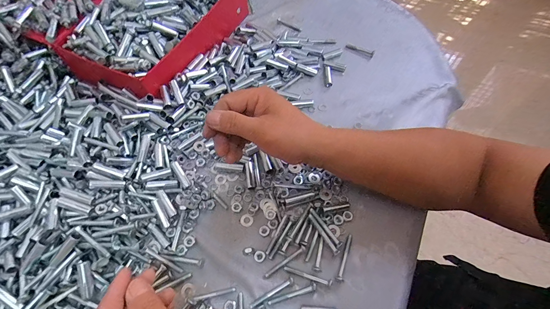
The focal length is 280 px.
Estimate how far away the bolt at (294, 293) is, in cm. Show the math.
Edge pixels: (267, 304), (316, 286)
Actual size ≈ 5.8 cm
Apparent size = √((316 − 267)² + (304 − 286)²) = 52 px
Depth = focal length × actual size / apparent size = 280 × 5.8 / 52 = 31.2 cm
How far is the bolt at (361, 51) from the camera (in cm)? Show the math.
Edge pixels: (344, 46), (374, 54)
Actual size ≈ 5.7 cm
Apparent size = √((374 − 344)² + (54 − 46)²) = 31 px
Depth = focal length × actual size / apparent size = 280 × 5.7 / 31 = 51.5 cm
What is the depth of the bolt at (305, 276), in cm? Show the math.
Edge pixels: (283, 269), (331, 284)
Actual size ≈ 5.8 cm
Apparent size = √((331 − 283)² + (284 − 269)²) = 50 px
Depth = focal length × actual size / apparent size = 280 × 5.8 / 50 = 32.5 cm
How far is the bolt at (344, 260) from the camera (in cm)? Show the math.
Edge pixels: (349, 234), (339, 281)
Actual size ≈ 5.7 cm
Apparent size = √((349 − 339)² + (281 − 234)²) = 48 px
Depth = focal length × actual size / apparent size = 280 × 5.7 / 48 = 33.2 cm
